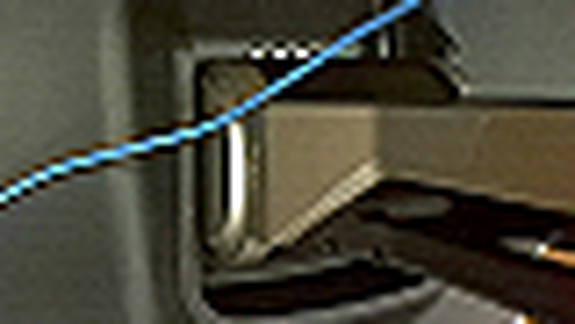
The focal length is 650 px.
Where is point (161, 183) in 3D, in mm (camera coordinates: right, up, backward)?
(-75, -12, -391)

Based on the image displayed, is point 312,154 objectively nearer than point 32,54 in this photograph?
Yes

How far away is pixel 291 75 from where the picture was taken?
308 mm

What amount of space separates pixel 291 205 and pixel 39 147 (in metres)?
0.160

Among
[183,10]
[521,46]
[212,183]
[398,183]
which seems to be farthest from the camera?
[521,46]

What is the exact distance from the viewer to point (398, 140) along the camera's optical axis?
255mm

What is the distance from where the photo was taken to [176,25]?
40.8 cm

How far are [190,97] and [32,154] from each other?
9.6 centimetres

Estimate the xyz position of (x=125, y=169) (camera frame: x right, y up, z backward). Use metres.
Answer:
(-0.095, -0.004, -0.387)

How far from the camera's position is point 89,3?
1.288ft

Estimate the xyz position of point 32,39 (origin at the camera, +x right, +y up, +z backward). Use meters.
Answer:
(-0.148, 0.071, -0.380)

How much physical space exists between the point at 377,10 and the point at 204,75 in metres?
0.194

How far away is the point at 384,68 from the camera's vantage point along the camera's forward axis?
39.4 cm

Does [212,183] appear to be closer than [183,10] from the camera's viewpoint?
Yes

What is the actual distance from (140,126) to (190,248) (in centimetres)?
8.0

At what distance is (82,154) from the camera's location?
0.386 meters

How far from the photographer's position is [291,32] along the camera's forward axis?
48.2 cm

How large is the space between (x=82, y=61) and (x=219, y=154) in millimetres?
109

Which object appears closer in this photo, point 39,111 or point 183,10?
point 39,111

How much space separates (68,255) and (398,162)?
8.59 inches

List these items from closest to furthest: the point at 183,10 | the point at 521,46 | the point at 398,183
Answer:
the point at 398,183
the point at 183,10
the point at 521,46

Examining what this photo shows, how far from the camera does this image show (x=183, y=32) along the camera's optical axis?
1.356 ft

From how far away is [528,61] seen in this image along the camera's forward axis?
563 mm
